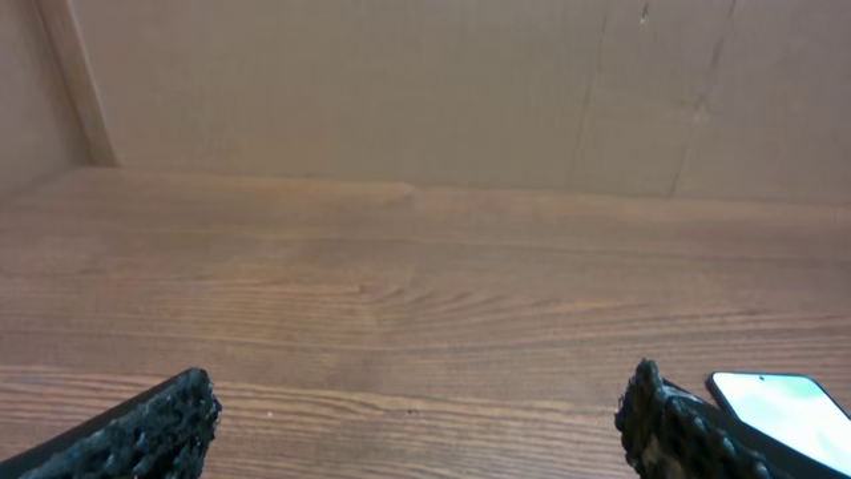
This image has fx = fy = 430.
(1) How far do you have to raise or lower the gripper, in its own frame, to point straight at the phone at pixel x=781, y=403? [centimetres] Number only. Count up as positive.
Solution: -15.8
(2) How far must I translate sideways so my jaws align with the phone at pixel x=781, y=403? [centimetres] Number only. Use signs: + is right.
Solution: 24.4
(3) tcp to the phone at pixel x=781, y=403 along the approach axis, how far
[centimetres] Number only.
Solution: 14.4
